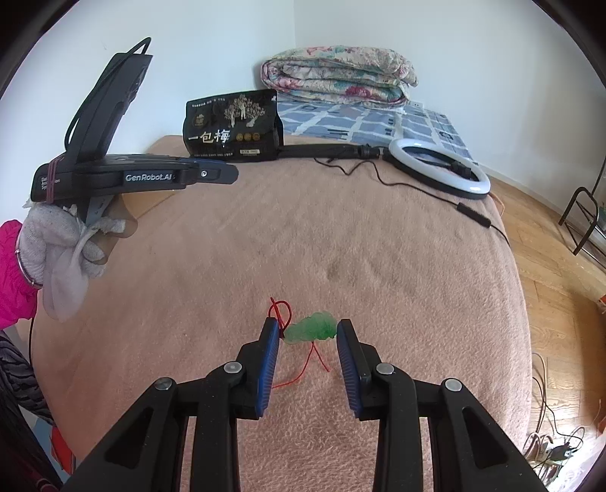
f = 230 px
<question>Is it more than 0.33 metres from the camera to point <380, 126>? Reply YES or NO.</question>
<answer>YES</answer>
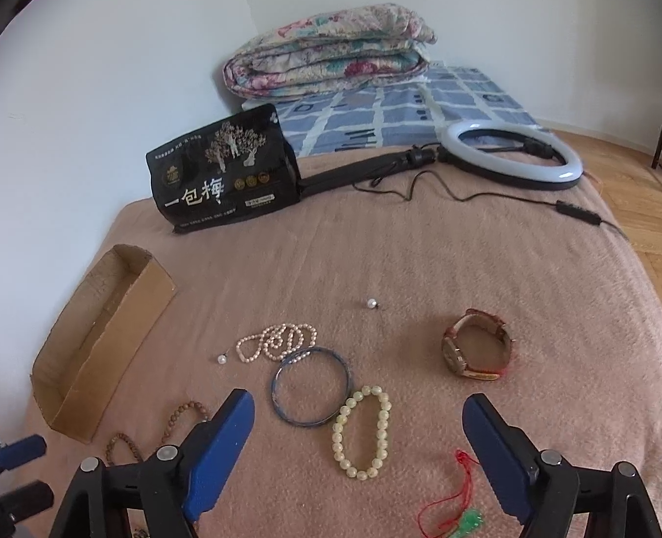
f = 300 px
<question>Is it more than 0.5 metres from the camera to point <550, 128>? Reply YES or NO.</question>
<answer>YES</answer>
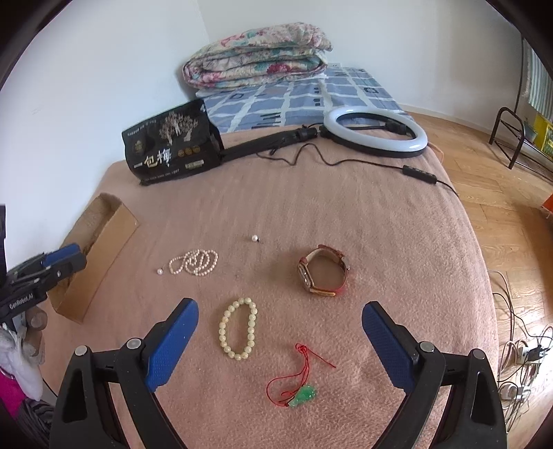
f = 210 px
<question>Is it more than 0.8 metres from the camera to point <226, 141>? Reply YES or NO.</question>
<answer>NO</answer>
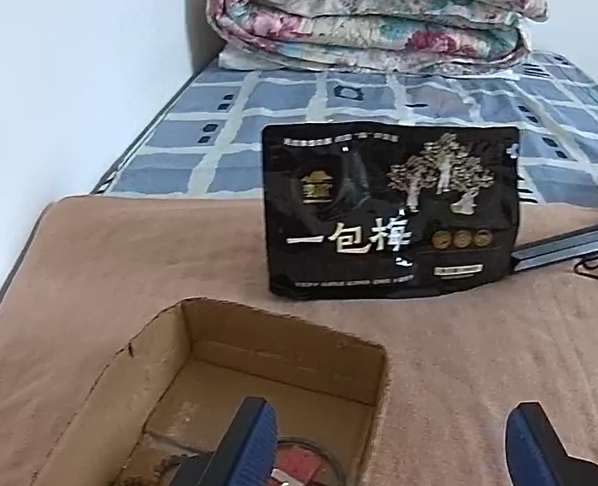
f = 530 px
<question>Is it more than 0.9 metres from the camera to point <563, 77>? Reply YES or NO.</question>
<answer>YES</answer>
